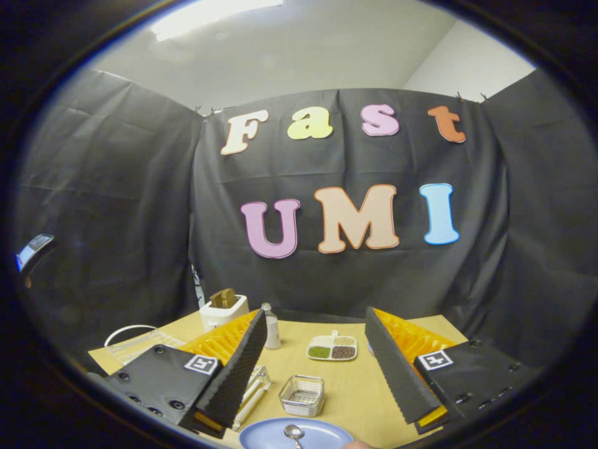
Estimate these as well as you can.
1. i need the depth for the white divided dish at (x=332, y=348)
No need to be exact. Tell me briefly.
Roughly 0.51 m from the viewpoint.
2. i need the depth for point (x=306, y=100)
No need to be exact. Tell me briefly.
Roughly 0.96 m from the viewpoint.
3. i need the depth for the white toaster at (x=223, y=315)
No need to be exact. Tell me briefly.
Roughly 0.53 m from the viewpoint.
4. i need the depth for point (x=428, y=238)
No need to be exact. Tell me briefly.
Roughly 0.72 m from the viewpoint.
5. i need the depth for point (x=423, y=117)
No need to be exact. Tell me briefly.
Roughly 0.75 m from the viewpoint.
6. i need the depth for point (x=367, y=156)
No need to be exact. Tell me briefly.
Roughly 0.83 m from the viewpoint.
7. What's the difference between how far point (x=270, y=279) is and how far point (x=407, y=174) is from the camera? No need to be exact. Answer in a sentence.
That's about 0.15 m.
